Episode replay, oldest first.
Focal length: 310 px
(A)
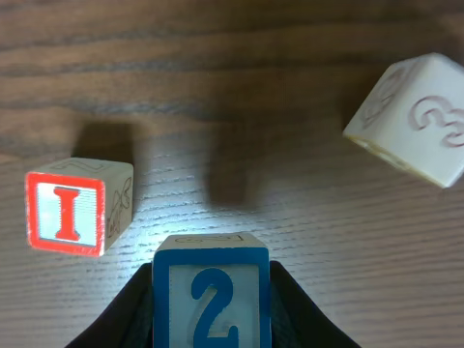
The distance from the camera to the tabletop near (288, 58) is 12.3 centimeters.
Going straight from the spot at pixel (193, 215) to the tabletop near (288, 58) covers 7.5 centimeters.
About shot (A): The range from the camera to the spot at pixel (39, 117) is 13.1 centimeters.
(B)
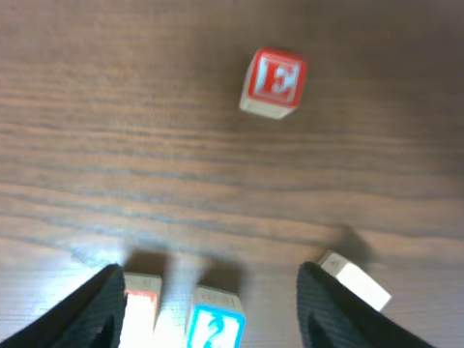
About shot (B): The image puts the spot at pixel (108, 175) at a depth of 19.9 centimeters.
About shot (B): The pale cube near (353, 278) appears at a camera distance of 18.5 centimeters.
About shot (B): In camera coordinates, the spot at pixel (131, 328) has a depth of 17.0 centimeters.
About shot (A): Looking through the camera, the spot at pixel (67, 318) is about 15.2 centimeters away.
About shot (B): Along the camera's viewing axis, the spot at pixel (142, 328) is 17.1 centimeters out.
